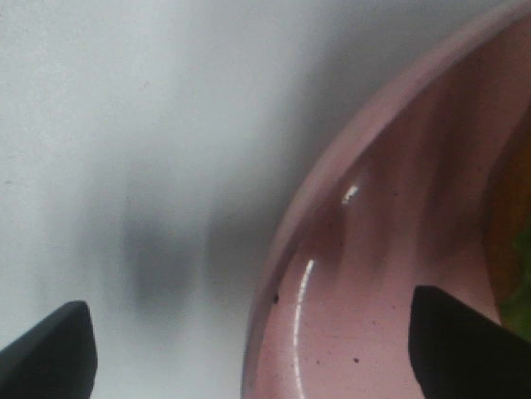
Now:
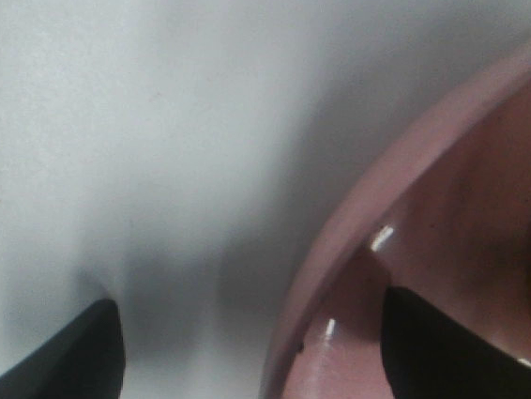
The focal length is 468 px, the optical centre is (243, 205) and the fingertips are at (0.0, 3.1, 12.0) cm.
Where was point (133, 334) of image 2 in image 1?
[132, 295]
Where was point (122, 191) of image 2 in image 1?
[117, 170]
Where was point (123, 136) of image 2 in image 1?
[117, 122]
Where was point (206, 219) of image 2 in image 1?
[194, 192]
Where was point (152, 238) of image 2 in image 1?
[145, 212]
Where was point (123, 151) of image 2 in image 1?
[117, 135]
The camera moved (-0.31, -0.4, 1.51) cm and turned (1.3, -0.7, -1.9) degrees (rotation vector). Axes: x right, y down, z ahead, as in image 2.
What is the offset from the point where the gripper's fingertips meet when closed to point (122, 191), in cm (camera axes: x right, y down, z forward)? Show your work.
Same point in image 1: (117, 170)
Lens distortion: small
Without the rotation = (117, 170) rotated by (-1.3, 0.7, 1.9) degrees = (124, 177)
Disparity in y = 177 - 191 = -14 px
Pixels from centre = 177 - 205 = -28 px
Depth = (focal length · move down - pixels from centre · move ahead) / disparity = (468 · (-0.4) - (-28) · 1.51) / (-14) = (-187.2 - (-42.28)) / (-14) = -144.92 / (-14) = 10.4 cm
Right of the camera = (x - centre x) · depth / focal length = (122 - 243) · 10.4 / 468 = -2.7 cm
Down from the camera = (y - centre y) · depth / focal length = (191 - 205) · 10.4 / 468 = -0.3 cm
Offset = (right, down, depth) - fingertips = (-2.7, -0.3, 10.4) - (0.0, 3.1, 12.0) = (-2.7, -3.4, -1.6) cm
Is that point where the fingertips would close? no
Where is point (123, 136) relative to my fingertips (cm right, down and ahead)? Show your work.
Same point in image 1: (117, 122)
Lens distortion: small
Without the rotation = (117, 122) rotated by (-1.3, 0.7, 1.9) degrees = (126, 129)
Disparity in y = 129 - 136 = -7 px, too small to triangulate
Depth by eye ≈ 10.0 cm
Right of the camera = (x - centre x) · depth / focal length = (123 - 243) · 10.0 / 468 = -2.6 cm
Down from the camera = (y - centre y) · depth / focal length = (136 - 205) · 10.0 / 468 = -1.5 cm
Offset = (right, down, depth) - fingertips = (-2.6, -1.5, 10.0) - (0.0, 3.1, 12.0) = (-2.6, -4.6, -2.0) cm
Is that point where the fingertips would close? no
